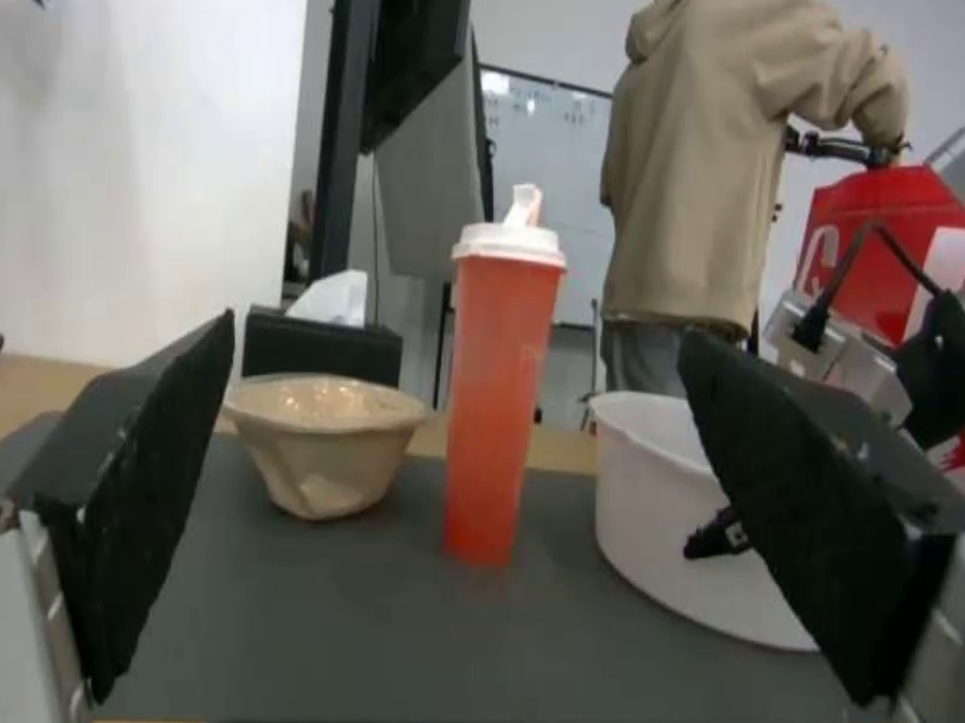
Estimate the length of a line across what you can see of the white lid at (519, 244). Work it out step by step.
Physical span ≈ 7.1 cm
Endpoints: (460, 239), (558, 248)
Span in the image = √((558 − 460)² + (248 − 239)²) = 98 px
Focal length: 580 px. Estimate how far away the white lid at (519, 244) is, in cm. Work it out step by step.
Distance = focal length × physical span / span in the image = 580 × 7.1 / 98 = 42.0 cm
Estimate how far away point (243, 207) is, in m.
0.844
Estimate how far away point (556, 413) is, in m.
3.153
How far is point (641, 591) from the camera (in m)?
0.437
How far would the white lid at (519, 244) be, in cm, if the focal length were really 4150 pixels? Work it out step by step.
Distance = focal length × physical span / span in the image = 4150 × 7.1 / 98 = 300.7 cm
